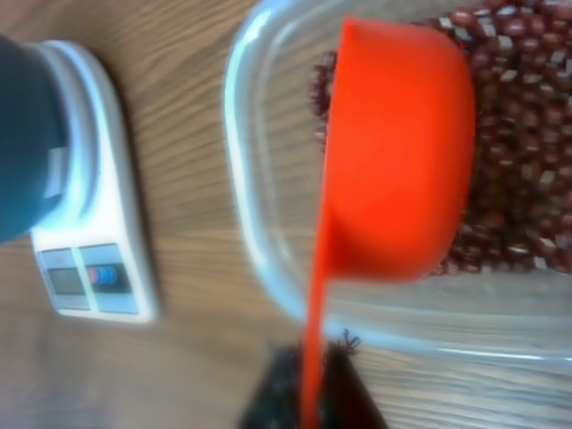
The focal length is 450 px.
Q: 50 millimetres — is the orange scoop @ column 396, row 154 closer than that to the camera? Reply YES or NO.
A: NO
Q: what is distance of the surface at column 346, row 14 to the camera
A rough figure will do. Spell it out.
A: one hundred forty-six millimetres
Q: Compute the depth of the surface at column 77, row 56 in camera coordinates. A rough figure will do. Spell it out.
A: three hundred twenty-nine millimetres
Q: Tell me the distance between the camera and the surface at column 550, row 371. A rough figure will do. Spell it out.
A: one hundred seventy millimetres
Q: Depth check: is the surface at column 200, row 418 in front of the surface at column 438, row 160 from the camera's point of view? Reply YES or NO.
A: NO
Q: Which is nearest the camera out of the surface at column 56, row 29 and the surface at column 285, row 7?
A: the surface at column 285, row 7
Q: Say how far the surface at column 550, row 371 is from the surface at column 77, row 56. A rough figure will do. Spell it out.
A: three hundred forty-five millimetres
